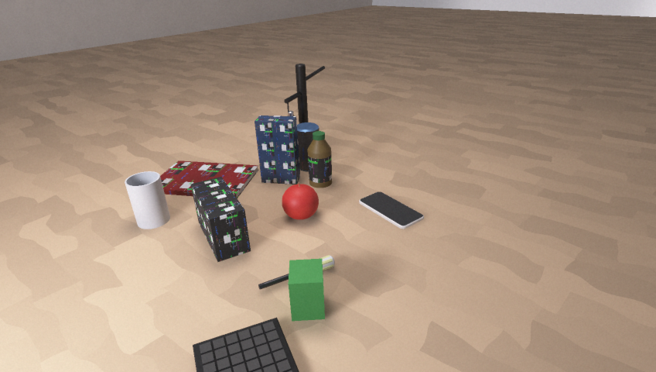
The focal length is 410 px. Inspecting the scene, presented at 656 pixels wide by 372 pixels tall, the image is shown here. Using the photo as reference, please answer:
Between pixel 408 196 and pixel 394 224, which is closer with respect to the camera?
pixel 394 224

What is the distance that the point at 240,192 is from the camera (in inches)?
40.38

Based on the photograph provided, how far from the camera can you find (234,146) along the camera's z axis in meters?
1.30

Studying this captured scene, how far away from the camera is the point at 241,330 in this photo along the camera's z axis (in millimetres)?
619

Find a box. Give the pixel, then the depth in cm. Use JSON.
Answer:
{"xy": [221, 218], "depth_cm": 75.0}

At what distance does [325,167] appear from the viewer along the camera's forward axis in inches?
39.87

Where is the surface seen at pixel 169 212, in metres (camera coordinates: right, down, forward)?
(-0.363, 0.061, 0.925)

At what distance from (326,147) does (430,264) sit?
39.2cm

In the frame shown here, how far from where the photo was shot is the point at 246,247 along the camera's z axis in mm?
804

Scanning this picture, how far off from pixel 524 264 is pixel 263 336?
494 mm

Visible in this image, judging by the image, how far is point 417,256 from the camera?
0.79m

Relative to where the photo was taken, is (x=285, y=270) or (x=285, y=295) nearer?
(x=285, y=295)

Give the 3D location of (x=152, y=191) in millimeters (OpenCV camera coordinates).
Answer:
(-372, 11, 862)

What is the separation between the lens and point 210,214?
0.75m

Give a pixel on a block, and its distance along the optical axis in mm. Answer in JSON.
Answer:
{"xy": [306, 289], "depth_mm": 620}

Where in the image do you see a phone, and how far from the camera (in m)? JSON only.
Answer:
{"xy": [391, 210], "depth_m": 0.919}

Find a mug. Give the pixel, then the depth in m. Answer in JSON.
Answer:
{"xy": [148, 199], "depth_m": 0.862}

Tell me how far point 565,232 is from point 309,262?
556 millimetres

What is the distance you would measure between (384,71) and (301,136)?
3.996ft

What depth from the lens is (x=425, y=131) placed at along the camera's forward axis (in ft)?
4.48

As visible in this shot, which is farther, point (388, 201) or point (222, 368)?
point (388, 201)
